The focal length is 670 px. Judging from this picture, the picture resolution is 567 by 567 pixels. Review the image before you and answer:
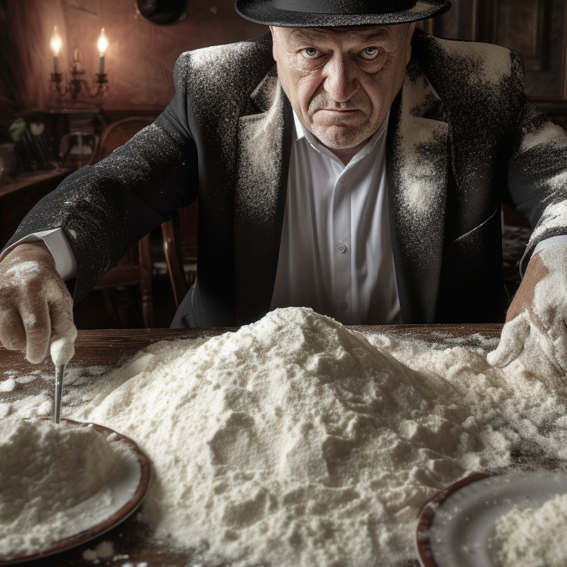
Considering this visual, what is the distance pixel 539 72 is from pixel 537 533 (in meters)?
4.55

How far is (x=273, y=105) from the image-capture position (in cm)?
171

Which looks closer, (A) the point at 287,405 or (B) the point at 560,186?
(A) the point at 287,405

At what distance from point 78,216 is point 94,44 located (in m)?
3.67

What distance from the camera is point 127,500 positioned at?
75 centimetres

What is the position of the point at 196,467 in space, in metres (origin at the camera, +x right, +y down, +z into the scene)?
(-0.10, 0.22, 0.81)

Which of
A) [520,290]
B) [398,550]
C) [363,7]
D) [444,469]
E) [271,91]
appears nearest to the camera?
[398,550]

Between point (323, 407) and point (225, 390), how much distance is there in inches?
5.2

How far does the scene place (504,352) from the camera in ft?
3.47

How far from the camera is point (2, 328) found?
1.04 meters

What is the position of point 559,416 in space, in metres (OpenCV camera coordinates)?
(0.40, 0.19, 0.97)

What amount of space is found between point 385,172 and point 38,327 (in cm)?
100

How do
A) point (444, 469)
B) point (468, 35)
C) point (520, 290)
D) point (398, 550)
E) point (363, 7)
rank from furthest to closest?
1. point (468, 35)
2. point (363, 7)
3. point (520, 290)
4. point (444, 469)
5. point (398, 550)

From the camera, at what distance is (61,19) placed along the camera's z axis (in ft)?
15.0

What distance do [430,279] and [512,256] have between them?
1.97m

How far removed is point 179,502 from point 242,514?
80 millimetres

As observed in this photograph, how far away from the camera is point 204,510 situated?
2.47ft

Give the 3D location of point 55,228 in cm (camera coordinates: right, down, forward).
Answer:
(-44, -11, 129)

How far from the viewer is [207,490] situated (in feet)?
2.55

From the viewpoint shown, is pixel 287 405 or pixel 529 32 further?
pixel 529 32

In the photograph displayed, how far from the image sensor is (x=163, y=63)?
462 centimetres

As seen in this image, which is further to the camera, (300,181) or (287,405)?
(300,181)

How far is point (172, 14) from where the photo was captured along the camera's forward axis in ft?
14.7
